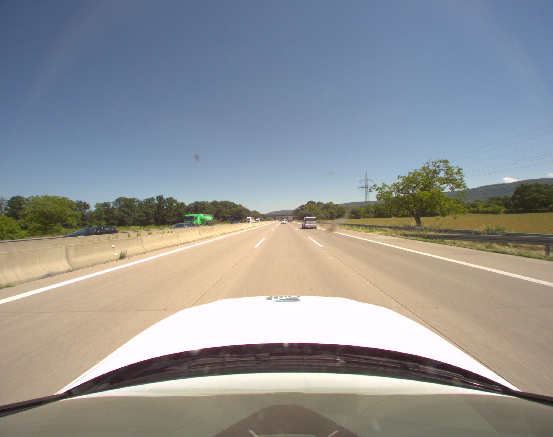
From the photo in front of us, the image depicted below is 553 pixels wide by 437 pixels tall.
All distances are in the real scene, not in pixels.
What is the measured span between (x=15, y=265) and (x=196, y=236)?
1108cm

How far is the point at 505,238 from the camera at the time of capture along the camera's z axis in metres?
8.95

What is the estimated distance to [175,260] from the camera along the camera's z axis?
26.9 feet

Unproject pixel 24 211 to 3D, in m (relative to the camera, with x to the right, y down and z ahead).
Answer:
(-62.69, -1.48, 50.61)

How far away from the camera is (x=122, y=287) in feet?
15.9

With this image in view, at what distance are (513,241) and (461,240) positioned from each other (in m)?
2.83

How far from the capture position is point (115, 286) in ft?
16.0

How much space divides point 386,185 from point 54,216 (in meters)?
79.2

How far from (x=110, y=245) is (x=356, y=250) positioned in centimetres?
1055

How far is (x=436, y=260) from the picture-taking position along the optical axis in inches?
291

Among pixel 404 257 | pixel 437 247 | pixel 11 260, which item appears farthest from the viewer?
pixel 437 247

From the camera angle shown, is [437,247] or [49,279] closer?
[49,279]

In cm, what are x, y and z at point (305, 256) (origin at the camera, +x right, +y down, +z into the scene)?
(101, 158, 839)

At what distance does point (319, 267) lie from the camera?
6586 mm

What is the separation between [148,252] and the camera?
33.7 ft

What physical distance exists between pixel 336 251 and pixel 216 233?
1480cm

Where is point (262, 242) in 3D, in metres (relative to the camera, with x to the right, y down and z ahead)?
(-1.26, 1.71, 14.42)

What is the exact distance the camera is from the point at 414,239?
14.2 m

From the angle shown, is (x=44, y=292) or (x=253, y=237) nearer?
(x=44, y=292)

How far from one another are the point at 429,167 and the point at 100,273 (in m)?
34.8

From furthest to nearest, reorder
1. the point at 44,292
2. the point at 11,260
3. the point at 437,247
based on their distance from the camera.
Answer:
the point at 437,247, the point at 11,260, the point at 44,292

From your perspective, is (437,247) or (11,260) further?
(437,247)

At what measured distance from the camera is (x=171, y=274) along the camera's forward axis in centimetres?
606
